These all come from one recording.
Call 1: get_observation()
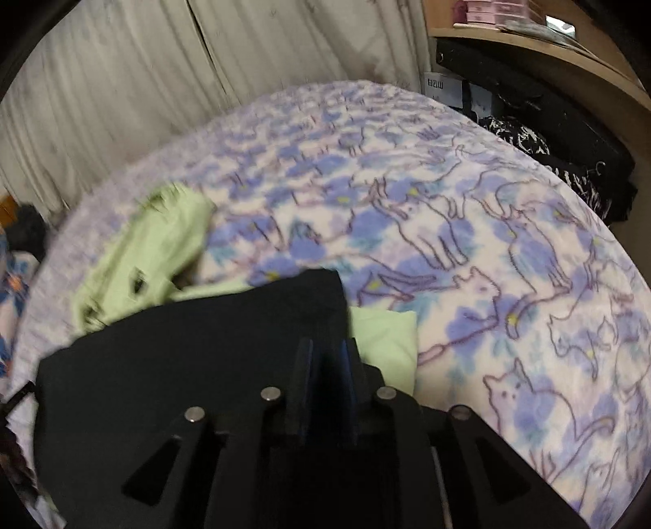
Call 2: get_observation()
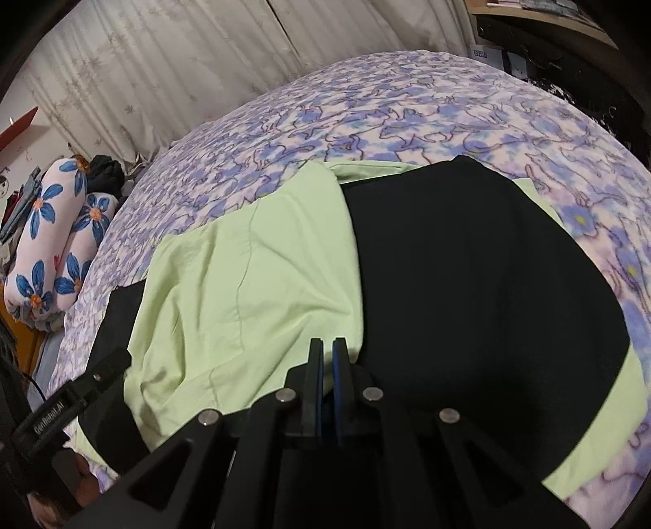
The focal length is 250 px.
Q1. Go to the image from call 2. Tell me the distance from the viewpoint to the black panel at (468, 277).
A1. 138 millimetres.

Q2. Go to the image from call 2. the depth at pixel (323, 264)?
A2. 172 millimetres.

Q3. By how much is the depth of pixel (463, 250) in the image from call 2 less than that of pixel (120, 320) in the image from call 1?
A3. 53 millimetres.

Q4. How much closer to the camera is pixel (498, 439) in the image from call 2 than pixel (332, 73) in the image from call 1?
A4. 729 millimetres.

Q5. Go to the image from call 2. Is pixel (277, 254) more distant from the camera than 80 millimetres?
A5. Yes.

